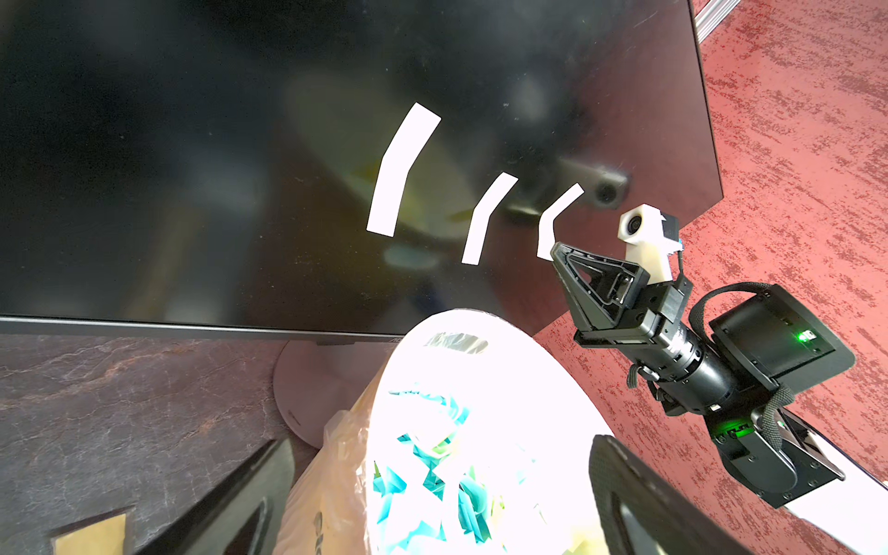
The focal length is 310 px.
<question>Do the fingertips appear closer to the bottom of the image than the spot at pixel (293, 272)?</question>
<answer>yes</answer>
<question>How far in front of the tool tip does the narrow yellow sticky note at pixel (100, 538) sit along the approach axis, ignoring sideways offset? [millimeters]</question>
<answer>79</answer>
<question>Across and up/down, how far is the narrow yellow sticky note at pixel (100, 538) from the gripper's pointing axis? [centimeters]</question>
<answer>left: 29.1; down: 21.9</answer>
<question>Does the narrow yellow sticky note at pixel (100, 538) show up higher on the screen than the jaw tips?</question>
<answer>no</answer>
